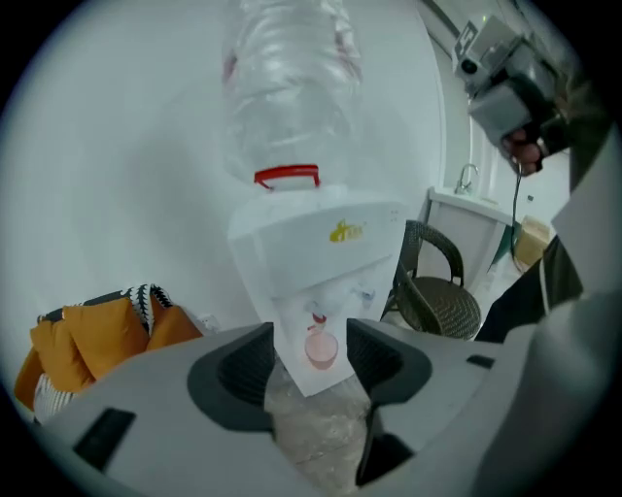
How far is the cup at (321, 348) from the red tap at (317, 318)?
13.0cm.
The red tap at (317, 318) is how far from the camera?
30.5cm.
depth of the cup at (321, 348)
35.5cm.
